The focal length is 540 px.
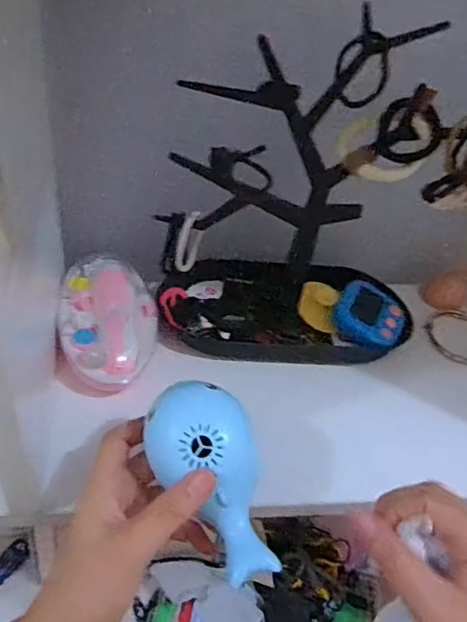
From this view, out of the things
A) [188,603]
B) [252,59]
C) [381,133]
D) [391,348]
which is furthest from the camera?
[188,603]

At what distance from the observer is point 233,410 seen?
0.33 metres

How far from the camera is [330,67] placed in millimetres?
360

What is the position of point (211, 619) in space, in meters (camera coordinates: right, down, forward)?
(-0.030, 0.395, 0.684)

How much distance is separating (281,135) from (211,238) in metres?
0.14

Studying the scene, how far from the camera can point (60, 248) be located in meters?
0.44

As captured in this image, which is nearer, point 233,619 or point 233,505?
point 233,505

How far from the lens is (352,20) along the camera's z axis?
0.34 metres

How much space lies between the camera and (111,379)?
0.41 m

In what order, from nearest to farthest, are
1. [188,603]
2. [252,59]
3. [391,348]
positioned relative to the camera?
[252,59]
[391,348]
[188,603]

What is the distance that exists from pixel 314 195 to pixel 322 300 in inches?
4.80

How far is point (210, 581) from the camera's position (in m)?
0.70

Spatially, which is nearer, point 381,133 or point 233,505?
point 233,505

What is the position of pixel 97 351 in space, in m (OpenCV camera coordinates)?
(-0.107, 0.032, 0.414)

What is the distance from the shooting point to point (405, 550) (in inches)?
11.46

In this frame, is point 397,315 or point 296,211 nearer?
point 296,211

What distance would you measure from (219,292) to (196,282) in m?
0.03

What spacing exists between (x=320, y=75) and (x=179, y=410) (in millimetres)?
237

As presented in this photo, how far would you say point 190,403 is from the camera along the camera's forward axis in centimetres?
31.6

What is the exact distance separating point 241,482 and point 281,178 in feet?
0.74

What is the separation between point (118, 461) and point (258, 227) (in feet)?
0.90

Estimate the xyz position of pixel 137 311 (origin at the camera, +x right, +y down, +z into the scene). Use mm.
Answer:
(-81, 0, 448)

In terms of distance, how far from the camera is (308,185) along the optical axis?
0.42m
